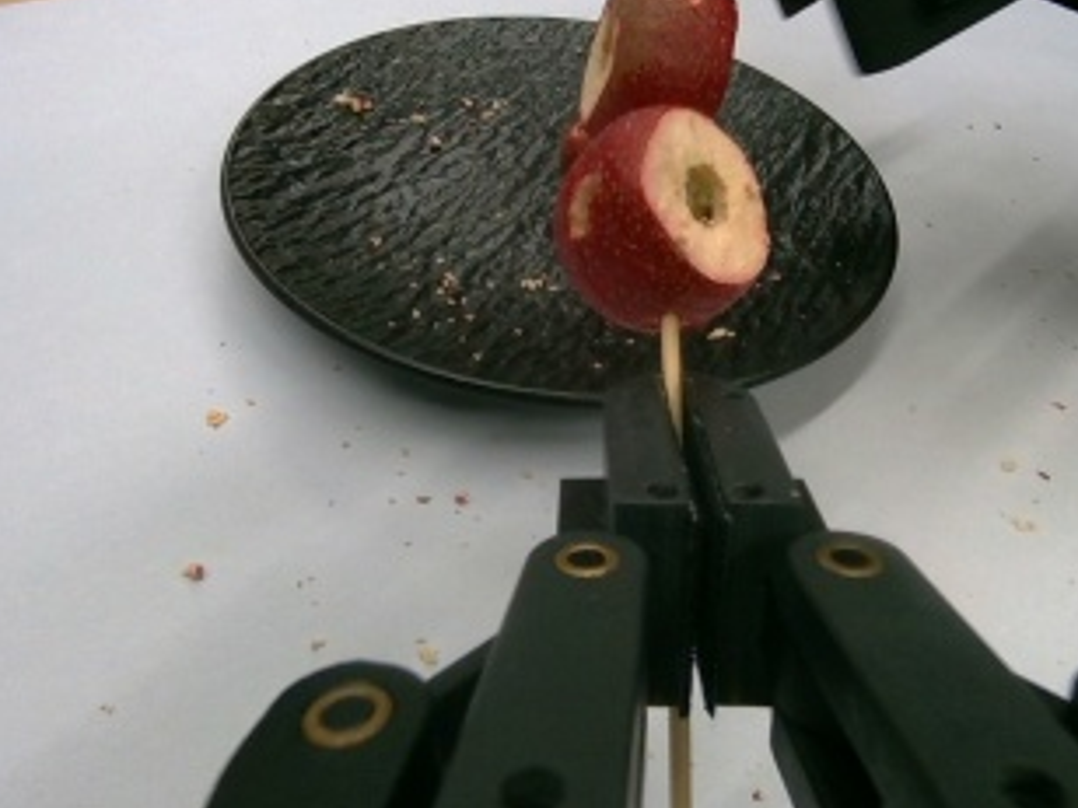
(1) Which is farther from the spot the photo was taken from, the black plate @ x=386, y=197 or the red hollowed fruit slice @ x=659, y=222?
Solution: black plate
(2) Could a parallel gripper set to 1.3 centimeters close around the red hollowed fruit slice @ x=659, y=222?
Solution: no
